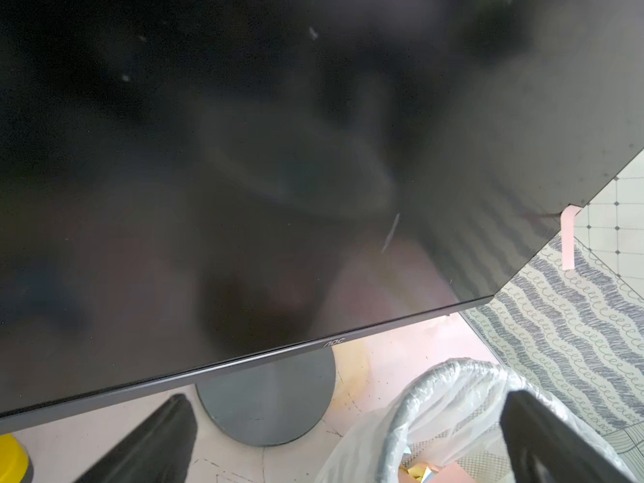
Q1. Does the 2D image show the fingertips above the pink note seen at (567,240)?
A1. no

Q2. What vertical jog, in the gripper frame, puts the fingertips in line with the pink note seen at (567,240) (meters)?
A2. 0.105 m down

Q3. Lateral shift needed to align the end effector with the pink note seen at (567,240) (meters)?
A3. 0.267 m to the right

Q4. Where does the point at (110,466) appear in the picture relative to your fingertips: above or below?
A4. below

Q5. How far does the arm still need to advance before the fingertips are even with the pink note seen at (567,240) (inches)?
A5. 11.3 in

